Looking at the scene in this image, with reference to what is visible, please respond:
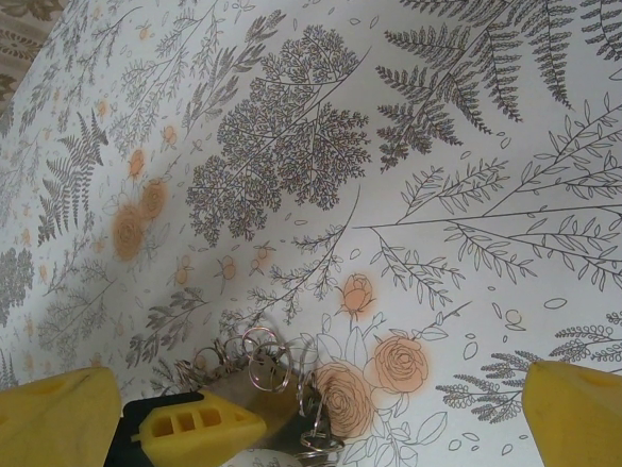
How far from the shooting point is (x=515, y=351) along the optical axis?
0.17 metres

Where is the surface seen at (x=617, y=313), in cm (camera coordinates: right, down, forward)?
(11.2, 2.9, 15.0)

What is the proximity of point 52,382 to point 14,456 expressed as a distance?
0.02m

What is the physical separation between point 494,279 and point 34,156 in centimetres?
47.7

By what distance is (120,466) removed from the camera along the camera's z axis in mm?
189

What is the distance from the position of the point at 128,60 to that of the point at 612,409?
38.9cm

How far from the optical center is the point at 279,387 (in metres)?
0.24

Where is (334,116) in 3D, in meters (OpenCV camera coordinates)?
(0.013, -0.064, 0.225)

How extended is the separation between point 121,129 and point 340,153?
221 mm

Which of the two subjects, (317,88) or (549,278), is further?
(317,88)

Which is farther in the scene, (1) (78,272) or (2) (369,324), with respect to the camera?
(1) (78,272)

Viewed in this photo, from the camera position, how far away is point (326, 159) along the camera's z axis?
0.23 meters

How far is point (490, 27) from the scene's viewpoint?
7.05 inches

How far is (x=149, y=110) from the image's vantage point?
1.070 feet

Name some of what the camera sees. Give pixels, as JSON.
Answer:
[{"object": "keyring", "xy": [281, 412]}]

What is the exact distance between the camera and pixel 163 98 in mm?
316

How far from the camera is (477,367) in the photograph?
0.18 meters

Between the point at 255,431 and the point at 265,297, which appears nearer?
the point at 255,431
